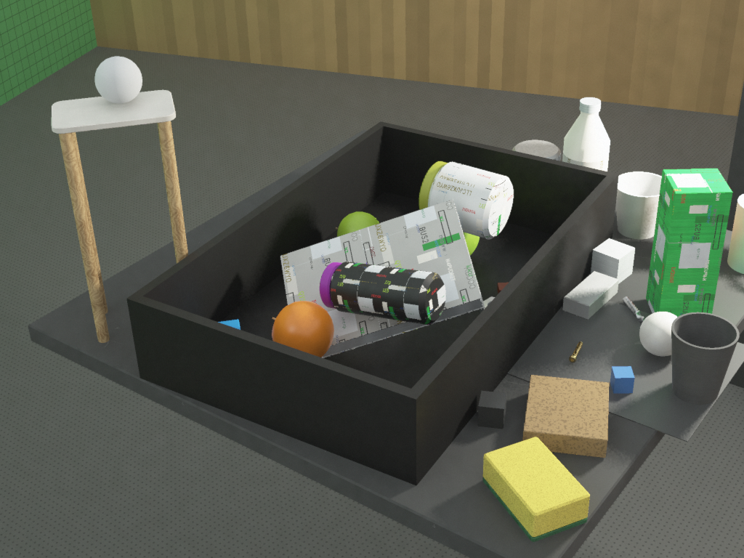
Looking at this photo, what's the depth of the box @ (688, 240)? No need to be exact.
1.4 m
How far from the camera would you say the point at (647, 339) is? No need to be exact.
1.4 m
In terms of depth, which comes first from the camera: the point at (257, 504) or the cube @ (613, 259)?
The cube @ (613, 259)
